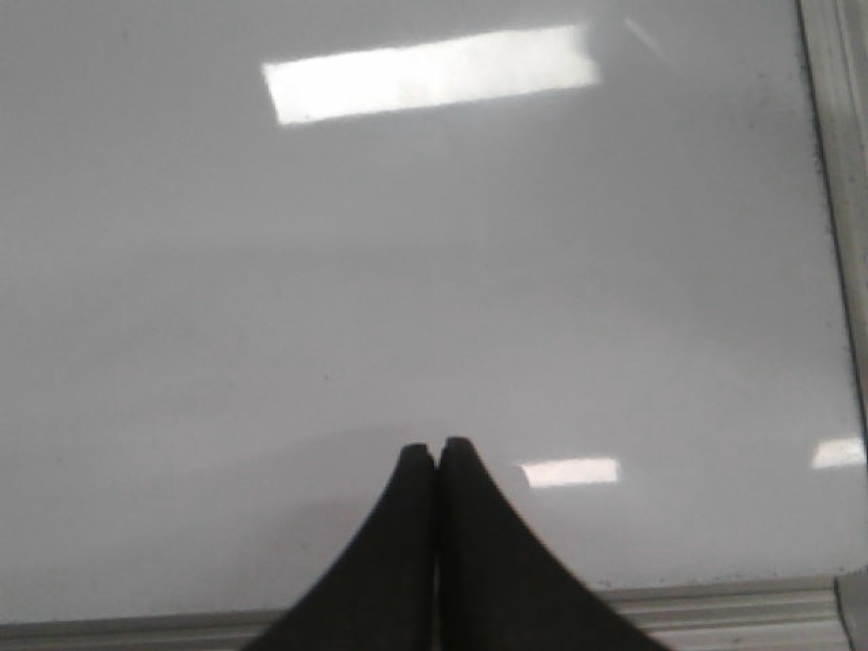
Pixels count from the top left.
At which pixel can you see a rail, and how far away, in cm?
(836, 164), 18.7 cm

